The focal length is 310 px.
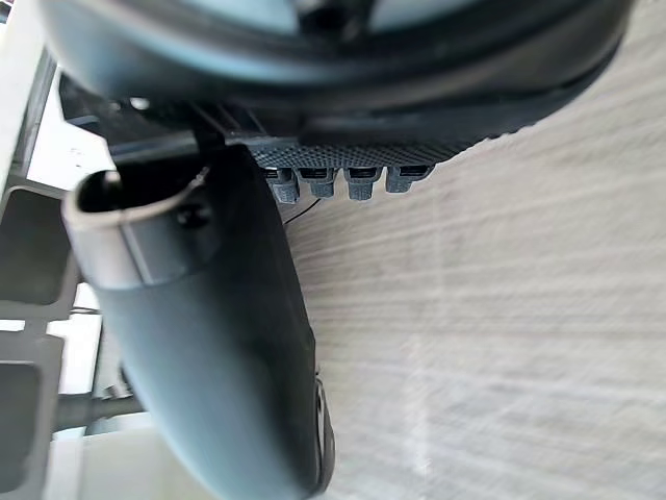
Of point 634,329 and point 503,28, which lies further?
point 634,329

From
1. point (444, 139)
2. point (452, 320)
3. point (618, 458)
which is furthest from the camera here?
point (452, 320)

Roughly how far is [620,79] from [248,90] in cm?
78.5

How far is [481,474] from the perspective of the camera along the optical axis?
599mm

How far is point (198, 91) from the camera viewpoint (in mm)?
49

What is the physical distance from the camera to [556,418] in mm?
535

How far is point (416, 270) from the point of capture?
2.567ft

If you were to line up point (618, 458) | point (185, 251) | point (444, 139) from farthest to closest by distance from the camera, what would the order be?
point (618, 458) → point (444, 139) → point (185, 251)

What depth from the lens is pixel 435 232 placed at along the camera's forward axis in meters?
0.766

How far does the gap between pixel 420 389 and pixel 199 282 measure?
764 millimetres

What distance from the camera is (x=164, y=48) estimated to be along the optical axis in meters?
0.043

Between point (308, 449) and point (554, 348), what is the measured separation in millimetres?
635

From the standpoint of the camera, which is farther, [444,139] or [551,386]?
[551,386]

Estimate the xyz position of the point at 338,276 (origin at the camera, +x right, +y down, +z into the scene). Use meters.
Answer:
(0.002, 0.070, 0.974)

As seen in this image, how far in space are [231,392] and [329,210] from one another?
1.026m

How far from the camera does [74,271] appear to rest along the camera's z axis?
0.661 m

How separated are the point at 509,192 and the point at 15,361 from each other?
3.313 feet

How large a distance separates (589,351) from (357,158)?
0.631 metres

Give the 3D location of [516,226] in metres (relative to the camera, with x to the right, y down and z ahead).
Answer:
(0.363, -0.056, 0.637)

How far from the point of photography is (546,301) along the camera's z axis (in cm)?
57.6

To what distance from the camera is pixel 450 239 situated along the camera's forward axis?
0.735m

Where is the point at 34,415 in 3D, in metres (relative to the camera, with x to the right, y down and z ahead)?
(-0.570, 0.303, 0.578)
